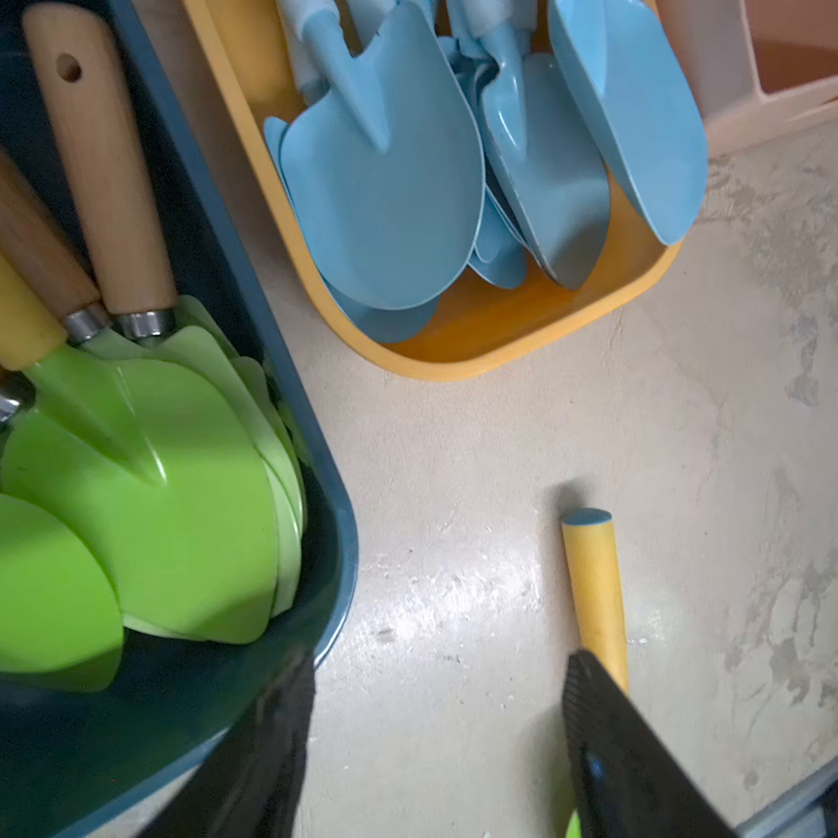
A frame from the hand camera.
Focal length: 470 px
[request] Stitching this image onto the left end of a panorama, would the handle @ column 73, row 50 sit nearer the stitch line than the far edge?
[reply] No
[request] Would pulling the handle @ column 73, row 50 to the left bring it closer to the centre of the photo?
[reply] No
